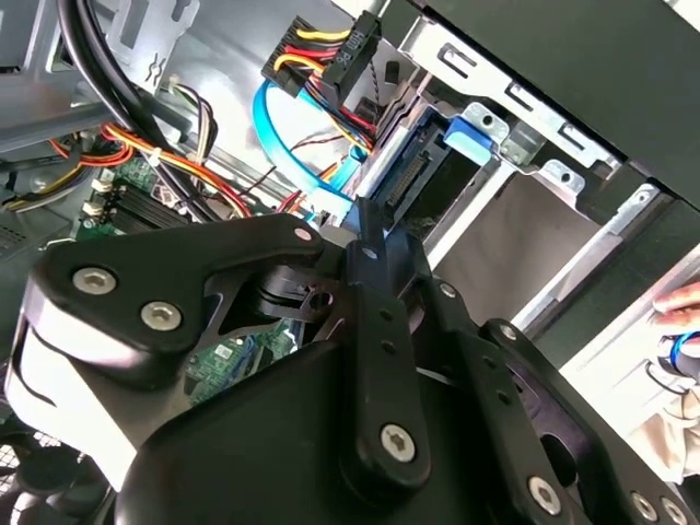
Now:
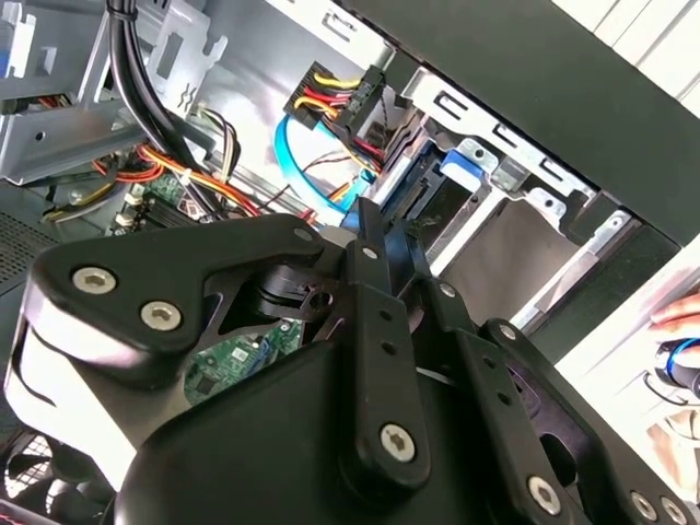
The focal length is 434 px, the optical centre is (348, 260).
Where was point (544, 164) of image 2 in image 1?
[563, 130]
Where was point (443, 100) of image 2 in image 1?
[448, 54]
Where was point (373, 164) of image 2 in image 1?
[364, 140]
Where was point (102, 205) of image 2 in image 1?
[68, 193]
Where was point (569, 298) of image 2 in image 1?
[588, 284]
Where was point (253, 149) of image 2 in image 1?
[232, 131]
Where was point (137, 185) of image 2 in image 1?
[106, 170]
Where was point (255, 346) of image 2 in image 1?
[239, 342]
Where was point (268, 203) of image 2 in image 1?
[250, 189]
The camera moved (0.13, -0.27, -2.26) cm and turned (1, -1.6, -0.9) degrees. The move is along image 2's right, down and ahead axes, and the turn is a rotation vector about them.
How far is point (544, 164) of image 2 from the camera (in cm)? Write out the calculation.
Same point in image 1: (563, 130)
Lens distortion: small
Without the rotation = (563, 130) rotated by (-1, 1.6, 0.9) degrees = (579, 140)
Disparity in x = 579 − 544 = 35 px
Pixels from centre = 579 − 348 = 231 px
Depth = (focal length × move right − pixels from centre × move ahead) / disparity = (434 × 0.13 − 231 × (-2.26)) / 35 = (56.42 − (-522.06)) / 35 = 578.48 / 35 = 16.5 cm
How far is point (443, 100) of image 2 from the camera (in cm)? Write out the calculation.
Same point in image 1: (448, 54)
Lens distortion: small
Without the rotation = (448, 54) rotated by (-1, 1.6, 0.9) degrees = (463, 64)
Disparity in y = 64 − 100 = -36 px
Pixels from centre = 64 − 260 = -196 px
Depth = (focal length × move down − pixels from centre × move ahead) / disparity = (434 × (-0.27) − (-196) × (-2.26)) / (-36) = (-117.18 − 442.96) / (-36) = -560.14 / (-36) = 15.6 cm
